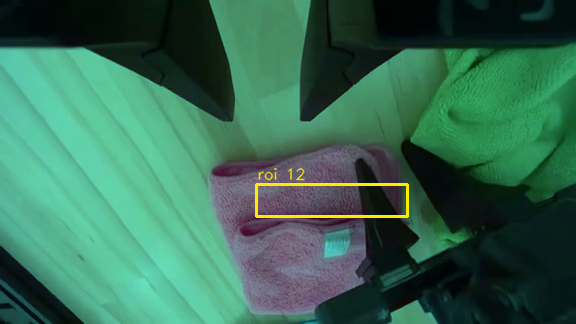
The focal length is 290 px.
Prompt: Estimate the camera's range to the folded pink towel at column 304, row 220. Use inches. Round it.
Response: Around 9 inches

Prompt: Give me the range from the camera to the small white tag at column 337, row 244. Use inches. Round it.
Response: Around 9 inches

